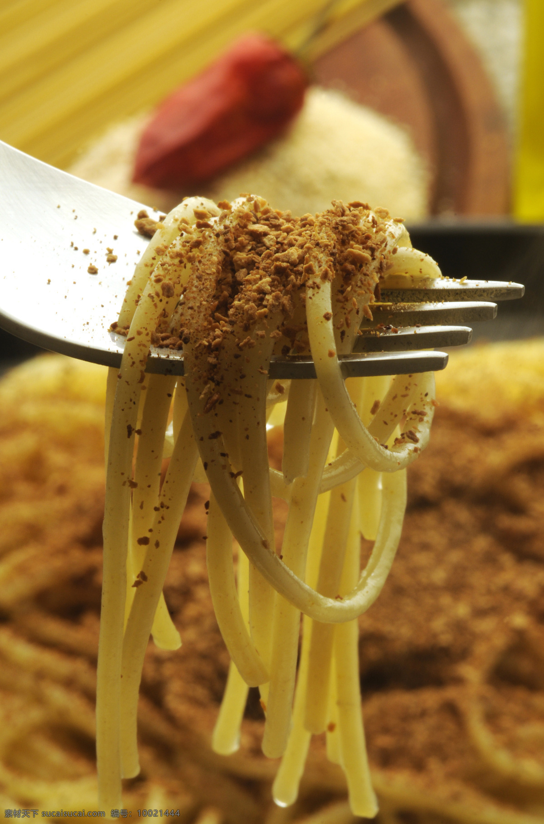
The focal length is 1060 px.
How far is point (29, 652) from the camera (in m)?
0.251
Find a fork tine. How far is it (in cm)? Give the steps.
Position in the image: (457, 291)
Endpoints: (382, 294), (524, 288)
Size in pixels = √((524 - 382)² + (294 - 288)²) = 142 px
Real size ≈ 2.3 cm
Distance = focal length · real size / size in pixels = 1060 · 2.3 / 142 = 17.2 cm
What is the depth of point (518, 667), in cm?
24.8
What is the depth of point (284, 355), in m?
0.161
